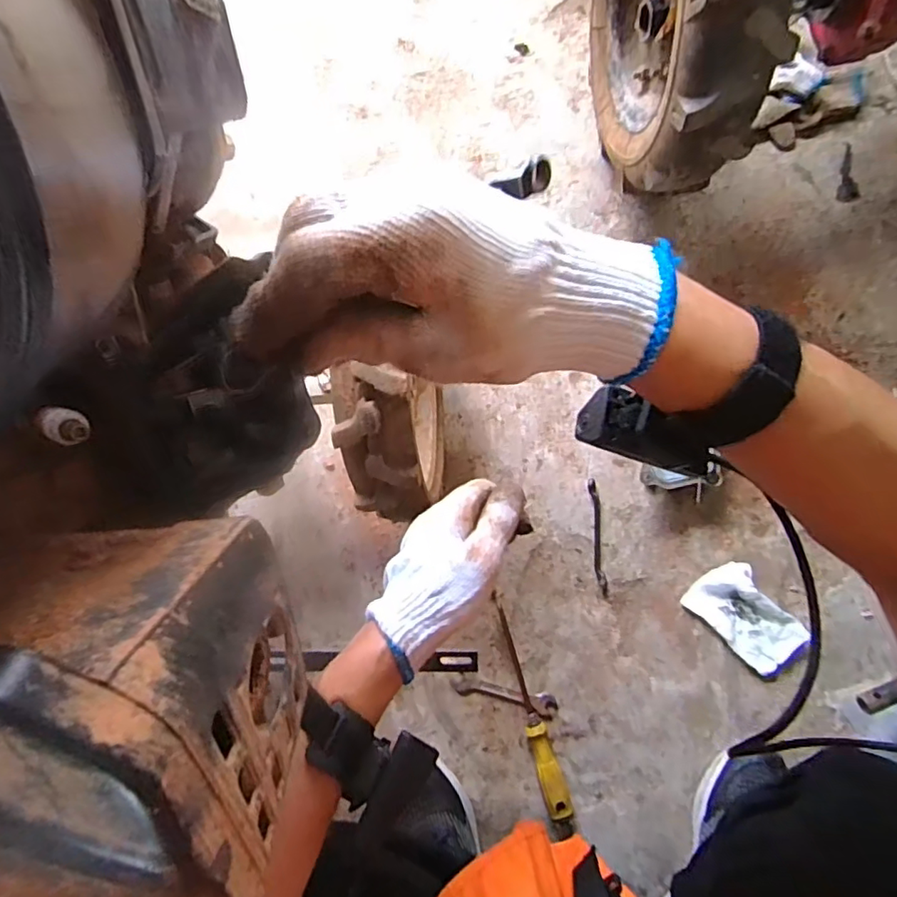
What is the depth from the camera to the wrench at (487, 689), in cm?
75.9
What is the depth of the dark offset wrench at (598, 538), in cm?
80.0
